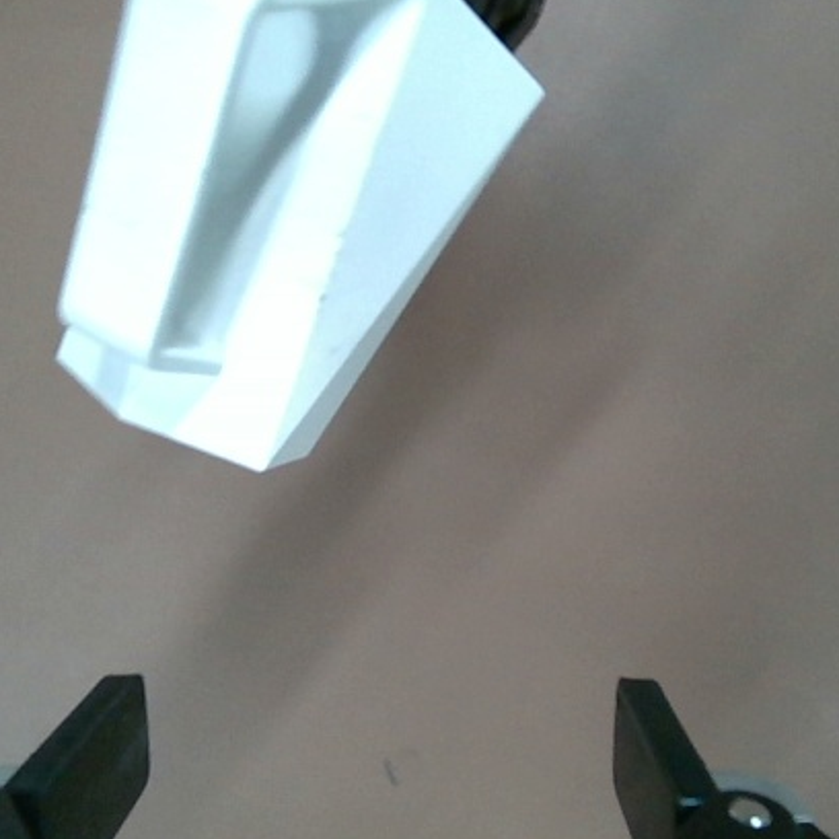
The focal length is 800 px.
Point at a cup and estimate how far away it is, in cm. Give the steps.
Pixel: (282, 192)
Endpoints: (108, 82), (415, 284)
Apparent size = √((415 - 108)² + (284 - 82)²) = 367 px
Real size ≈ 9.8 cm
Distance from the camera = focal length × real size / apparent size = 800 × 9.8 / 367 = 21.4 cm
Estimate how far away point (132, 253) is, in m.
0.19
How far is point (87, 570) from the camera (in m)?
0.54
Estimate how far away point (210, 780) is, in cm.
54.0
